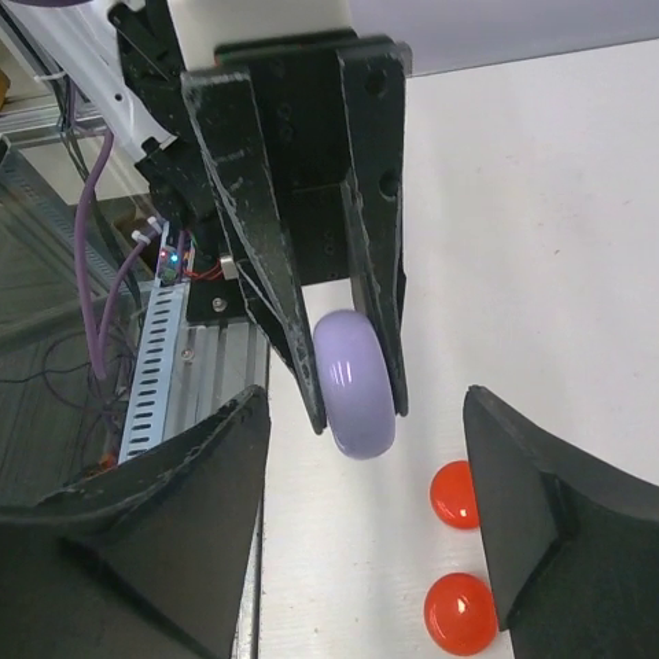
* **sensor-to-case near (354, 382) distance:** 16.4 centimetres
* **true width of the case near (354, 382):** 2.1 centimetres
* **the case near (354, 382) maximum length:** 4.9 centimetres
